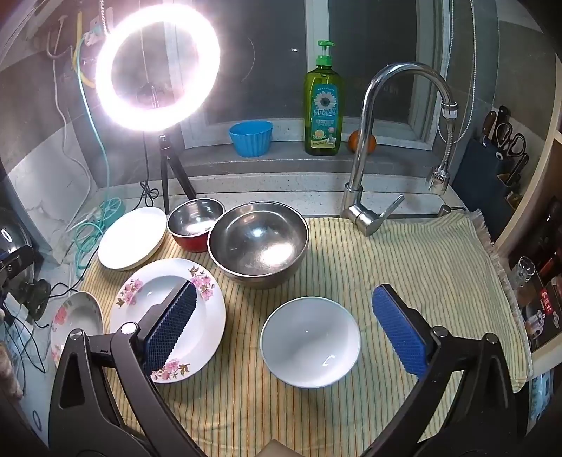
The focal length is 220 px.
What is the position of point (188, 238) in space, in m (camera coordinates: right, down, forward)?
(-0.150, 0.025, 0.324)

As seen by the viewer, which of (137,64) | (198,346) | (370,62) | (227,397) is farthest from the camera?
(370,62)

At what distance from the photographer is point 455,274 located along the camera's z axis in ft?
0.976

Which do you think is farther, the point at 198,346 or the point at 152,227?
the point at 152,227

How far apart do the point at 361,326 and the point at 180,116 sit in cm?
46.7

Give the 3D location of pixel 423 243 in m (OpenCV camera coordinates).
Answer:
(0.277, 0.039, 0.359)

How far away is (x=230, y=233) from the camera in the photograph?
1.097ft

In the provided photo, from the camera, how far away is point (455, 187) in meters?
0.488

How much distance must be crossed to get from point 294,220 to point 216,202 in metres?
0.158

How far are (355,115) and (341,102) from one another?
0.166m

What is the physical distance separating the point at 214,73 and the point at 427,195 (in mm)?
613

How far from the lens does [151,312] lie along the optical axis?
0.236 feet

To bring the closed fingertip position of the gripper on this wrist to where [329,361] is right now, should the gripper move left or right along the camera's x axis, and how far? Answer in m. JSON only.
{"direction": "right", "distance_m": 0.054}

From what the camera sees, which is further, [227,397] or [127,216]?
[127,216]

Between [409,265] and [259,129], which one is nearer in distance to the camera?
[409,265]

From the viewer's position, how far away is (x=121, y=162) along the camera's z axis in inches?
19.74

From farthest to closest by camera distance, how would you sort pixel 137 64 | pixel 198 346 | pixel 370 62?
pixel 370 62 → pixel 137 64 → pixel 198 346

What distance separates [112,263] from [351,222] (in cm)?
48.8

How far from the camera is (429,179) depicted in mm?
360

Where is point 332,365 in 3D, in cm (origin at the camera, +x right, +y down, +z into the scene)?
(5.7, 16.0, 20.1)

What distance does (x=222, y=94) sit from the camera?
50.7 cm

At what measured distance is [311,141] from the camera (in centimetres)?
48.7

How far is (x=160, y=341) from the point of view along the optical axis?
0.214 ft

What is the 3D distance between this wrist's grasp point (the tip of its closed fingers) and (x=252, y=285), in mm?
161

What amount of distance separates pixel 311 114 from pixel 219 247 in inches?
13.52

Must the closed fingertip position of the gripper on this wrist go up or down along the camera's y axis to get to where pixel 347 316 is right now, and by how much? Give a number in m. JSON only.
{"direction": "down", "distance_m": 0.071}

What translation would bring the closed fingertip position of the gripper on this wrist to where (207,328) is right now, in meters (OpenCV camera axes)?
(-0.098, 0.101, 0.118)
